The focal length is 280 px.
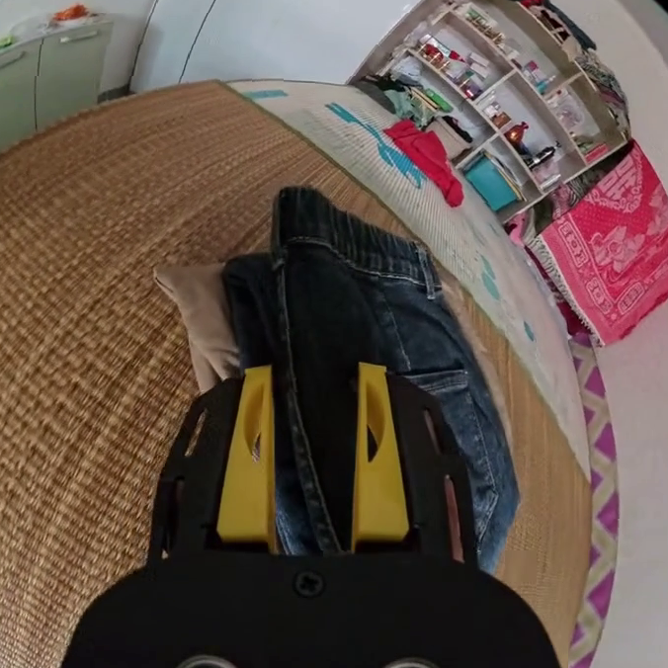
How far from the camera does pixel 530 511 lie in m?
0.493

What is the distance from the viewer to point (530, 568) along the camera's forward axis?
1.385 ft

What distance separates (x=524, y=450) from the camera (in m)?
0.559

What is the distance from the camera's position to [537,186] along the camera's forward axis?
4.467 ft

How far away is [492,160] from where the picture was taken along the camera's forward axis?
4.689 ft

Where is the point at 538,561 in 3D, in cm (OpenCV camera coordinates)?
(54.0, 55.3, 45.1)

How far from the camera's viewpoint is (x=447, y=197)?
0.928 m

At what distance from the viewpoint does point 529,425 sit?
62.4cm

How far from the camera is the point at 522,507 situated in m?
0.474

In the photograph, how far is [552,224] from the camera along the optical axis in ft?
4.078

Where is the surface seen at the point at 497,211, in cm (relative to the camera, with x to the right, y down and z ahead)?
(105.3, -81.3, 158.6)
